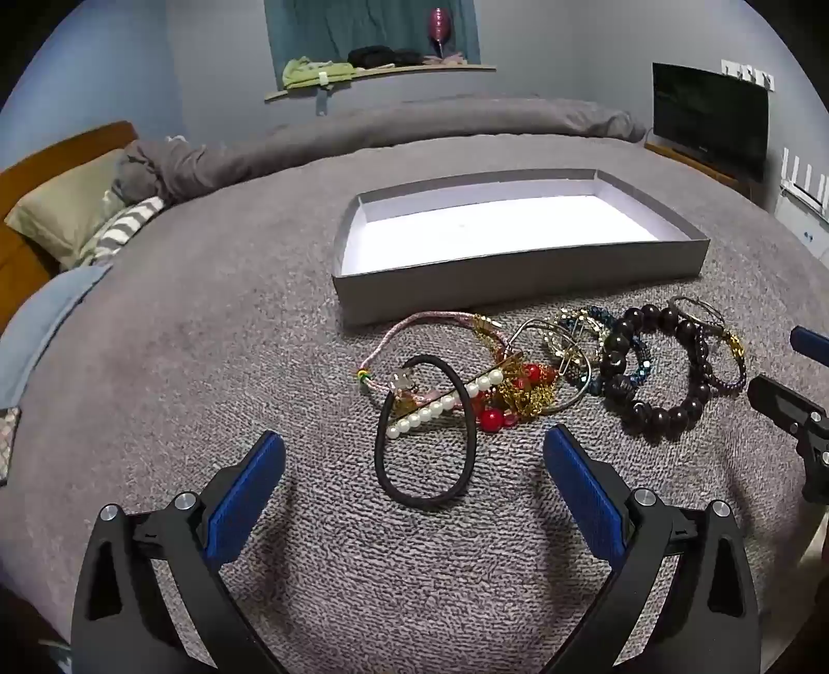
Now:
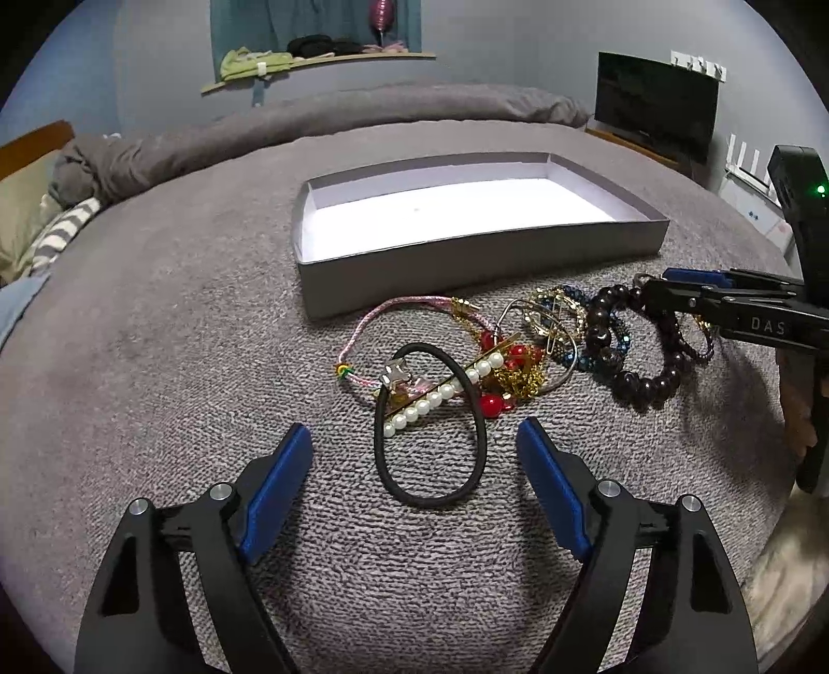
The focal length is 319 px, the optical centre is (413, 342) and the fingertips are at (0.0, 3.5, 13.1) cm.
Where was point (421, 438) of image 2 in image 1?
[421, 442]
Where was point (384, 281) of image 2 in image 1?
[416, 295]
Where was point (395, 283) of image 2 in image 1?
[427, 297]
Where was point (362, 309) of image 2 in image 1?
[394, 320]
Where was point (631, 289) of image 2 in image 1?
[663, 309]
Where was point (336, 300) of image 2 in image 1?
[370, 311]
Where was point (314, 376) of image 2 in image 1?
[340, 378]
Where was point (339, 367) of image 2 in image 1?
[359, 372]
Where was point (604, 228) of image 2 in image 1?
[638, 248]
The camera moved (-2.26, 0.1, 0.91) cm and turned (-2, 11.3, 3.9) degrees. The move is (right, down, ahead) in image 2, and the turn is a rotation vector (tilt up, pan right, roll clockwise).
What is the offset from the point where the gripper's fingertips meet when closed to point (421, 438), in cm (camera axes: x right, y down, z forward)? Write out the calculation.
Match in image 1: (421, 442)
Lens distortion: small
Without the rotation = (421, 442) rotated by (2, -11.3, -3.9) degrees = (364, 432)
Disparity in x = 364 - 421 = -57 px
Pixels from centre = 364 - 413 = -49 px
Depth = (focal length × move right - pixels from centre × move ahead) / disparity = (319 × (-2.26) - (-49) × 0.91) / (-57) = (-720.94 - (-44.59)) / (-57) = -676.35 / (-57) = 11.9 cm
Right of the camera = (x - centre x) × depth / focal length = (421 - 413) × 11.9 / 319 = 0.3 cm
Down from the camera = (y - centre y) × depth / focal length = (438 - 342) × 11.9 / 319 = 3.6 cm
Offset = (right, down, depth) - fingertips = (0.3, 3.6, 11.9) - (0.0, 3.5, 13.1) = (0.3, 0.1, -1.2) cm
Between the fingers? yes
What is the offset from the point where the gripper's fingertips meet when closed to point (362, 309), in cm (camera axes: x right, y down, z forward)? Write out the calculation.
Match in image 1: (394, 320)
Lens distortion: small
Without the rotation = (394, 320) rotated by (2, -11.3, -3.9) degrees = (327, 311)
Disparity in x = 327 - 362 = -35 px
Pixels from centre = 327 - 413 = -86 px
Depth = (focal length × move right - pixels from centre × move ahead) / disparity = (319 × (-2.26) - (-86) × 0.91) / (-35) = (-720.94 - (-78.26)) / (-35) = -642.68 / (-35) = 18.4 cm
Right of the camera = (x - centre x) × depth / focal length = (362 - 413) × 18.4 / 319 = -2.9 cm
Down from the camera = (y - centre y) × depth / focal length = (309 - 342) × 18.4 / 319 = -1.9 cm
Offset = (right, down, depth) - fingertips = (-2.9, -1.9, 18.4) - (0.0, 3.5, 13.1) = (-2.9, -5.4, 5.3) cm
Between the fingers? no
